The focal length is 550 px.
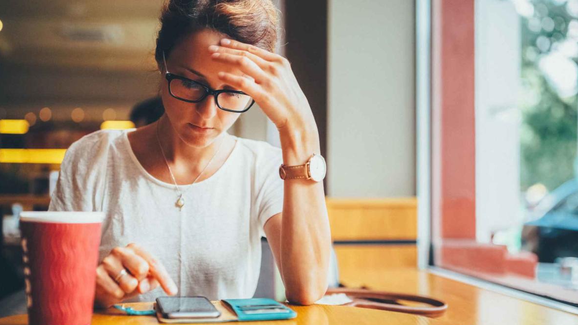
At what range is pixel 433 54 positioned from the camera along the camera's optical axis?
3.20 m

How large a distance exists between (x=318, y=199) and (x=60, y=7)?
6.70 meters

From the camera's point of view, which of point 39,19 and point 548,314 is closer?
point 548,314

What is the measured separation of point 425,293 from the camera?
2037 mm

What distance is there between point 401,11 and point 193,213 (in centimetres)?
230

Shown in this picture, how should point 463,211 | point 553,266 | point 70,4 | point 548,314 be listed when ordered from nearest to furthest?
point 548,314
point 553,266
point 463,211
point 70,4

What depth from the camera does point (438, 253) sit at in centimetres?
303

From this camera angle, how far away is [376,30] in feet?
10.3

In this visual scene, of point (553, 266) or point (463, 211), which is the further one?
point (463, 211)

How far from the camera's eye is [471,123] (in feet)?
10.6

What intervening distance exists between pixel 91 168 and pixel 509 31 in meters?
2.95

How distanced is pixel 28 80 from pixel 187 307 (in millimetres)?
9970

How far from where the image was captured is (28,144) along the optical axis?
33.0 ft

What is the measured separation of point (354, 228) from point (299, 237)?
6.43ft

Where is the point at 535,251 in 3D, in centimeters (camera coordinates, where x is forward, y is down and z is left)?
(341, 55, -152)

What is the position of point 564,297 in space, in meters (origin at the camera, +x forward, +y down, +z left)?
(1.80, 0.44, -0.90)

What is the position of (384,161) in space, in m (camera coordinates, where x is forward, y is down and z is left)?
(3.15, -0.01, -0.54)

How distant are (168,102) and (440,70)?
93.8 inches

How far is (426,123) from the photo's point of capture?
3.18m

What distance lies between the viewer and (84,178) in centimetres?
122

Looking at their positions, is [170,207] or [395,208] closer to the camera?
[170,207]

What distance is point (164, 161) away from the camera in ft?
4.20

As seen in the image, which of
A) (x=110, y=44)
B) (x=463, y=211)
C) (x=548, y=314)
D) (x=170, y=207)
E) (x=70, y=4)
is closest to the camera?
(x=170, y=207)
